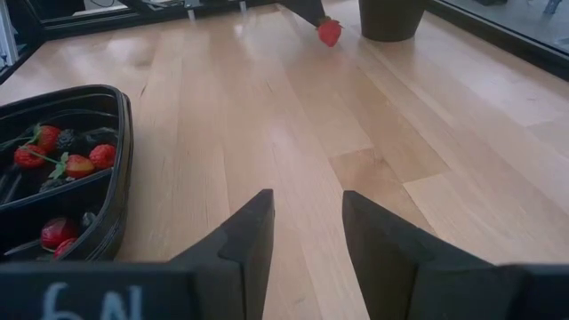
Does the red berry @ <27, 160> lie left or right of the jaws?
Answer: left
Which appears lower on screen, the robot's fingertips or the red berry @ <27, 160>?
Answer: the robot's fingertips
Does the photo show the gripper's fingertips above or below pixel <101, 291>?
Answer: above
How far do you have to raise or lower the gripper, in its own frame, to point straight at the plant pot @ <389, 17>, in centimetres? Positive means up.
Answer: 10.2
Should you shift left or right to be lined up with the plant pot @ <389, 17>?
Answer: right
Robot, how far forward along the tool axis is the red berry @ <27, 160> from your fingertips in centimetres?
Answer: 15.9
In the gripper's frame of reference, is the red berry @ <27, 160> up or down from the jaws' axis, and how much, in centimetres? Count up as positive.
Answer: -4.1
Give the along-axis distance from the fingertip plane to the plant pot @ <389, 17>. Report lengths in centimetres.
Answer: 34.8
